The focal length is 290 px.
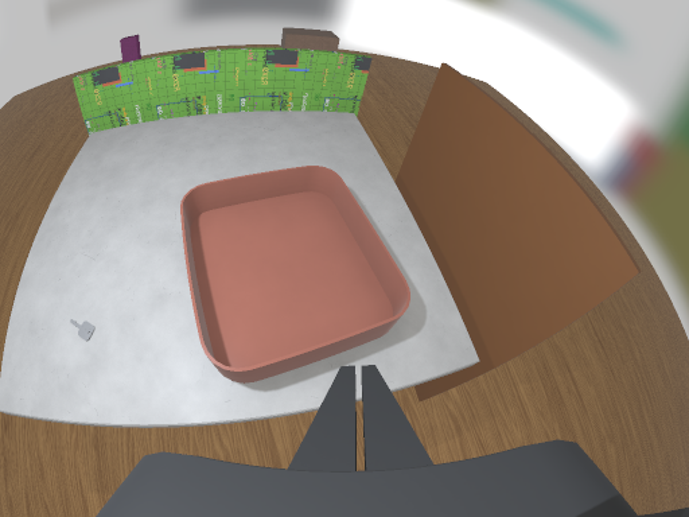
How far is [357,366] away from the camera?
0.37 meters

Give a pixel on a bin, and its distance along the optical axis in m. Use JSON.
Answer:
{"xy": [285, 271], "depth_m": 0.437}

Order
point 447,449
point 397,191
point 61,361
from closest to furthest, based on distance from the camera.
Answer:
point 61,361 → point 397,191 → point 447,449

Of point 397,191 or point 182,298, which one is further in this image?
point 397,191

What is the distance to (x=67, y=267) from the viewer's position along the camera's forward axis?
349 mm

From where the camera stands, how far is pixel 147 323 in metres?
0.34

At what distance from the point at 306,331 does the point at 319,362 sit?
0.152ft

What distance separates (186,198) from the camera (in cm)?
41.1

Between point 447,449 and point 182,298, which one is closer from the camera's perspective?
point 182,298

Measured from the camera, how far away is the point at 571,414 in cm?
109.9

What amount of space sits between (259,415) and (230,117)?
698mm

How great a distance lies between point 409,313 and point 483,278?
1.237 feet

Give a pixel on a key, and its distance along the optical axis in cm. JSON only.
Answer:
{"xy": [84, 329], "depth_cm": 30.3}

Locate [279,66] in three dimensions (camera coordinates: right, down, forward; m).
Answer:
(-0.166, -0.488, 0.626)

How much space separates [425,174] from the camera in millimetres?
910

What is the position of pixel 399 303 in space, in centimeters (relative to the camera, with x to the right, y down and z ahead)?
(7.8, 6.4, 41.1)

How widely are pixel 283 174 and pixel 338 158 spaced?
0.20 metres

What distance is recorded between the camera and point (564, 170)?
17.35 inches

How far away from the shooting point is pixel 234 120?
67.1 cm
